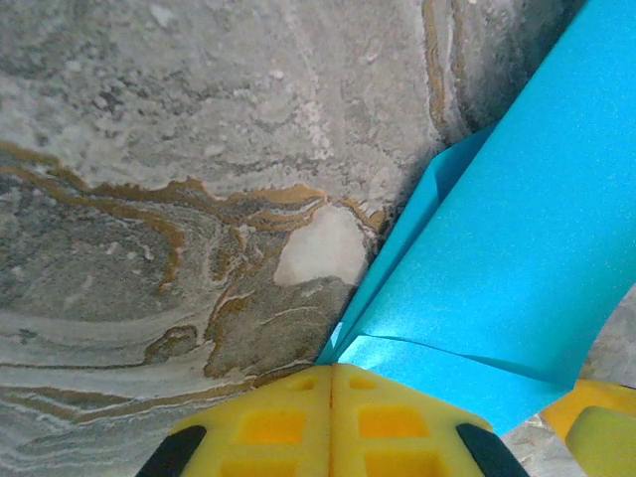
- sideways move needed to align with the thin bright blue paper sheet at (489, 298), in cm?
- Right by 4.3 cm.
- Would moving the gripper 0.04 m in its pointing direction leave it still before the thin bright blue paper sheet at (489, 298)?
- No.
